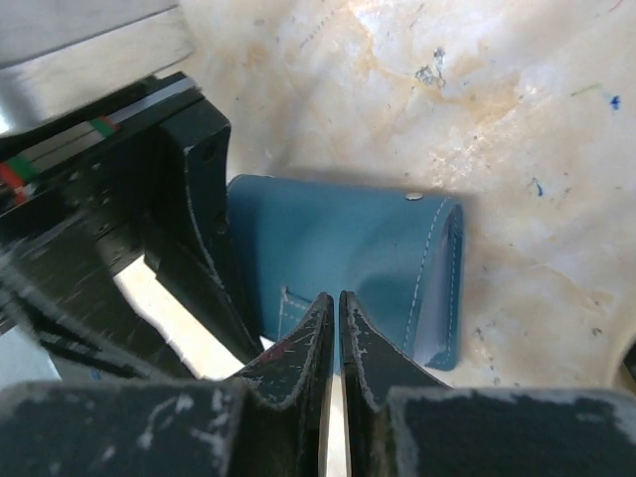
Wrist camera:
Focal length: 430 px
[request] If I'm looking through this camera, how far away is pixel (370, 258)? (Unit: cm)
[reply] About 15.4 cm.
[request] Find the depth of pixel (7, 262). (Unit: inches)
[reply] Roughly 4.6 in.
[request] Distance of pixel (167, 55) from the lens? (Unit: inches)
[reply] It's 4.1 in away.
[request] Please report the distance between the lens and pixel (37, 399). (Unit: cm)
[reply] Its depth is about 3.4 cm.
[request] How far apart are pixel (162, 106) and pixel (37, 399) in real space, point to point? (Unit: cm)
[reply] Best guess: 11.8 cm.
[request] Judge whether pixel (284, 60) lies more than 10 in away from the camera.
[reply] no
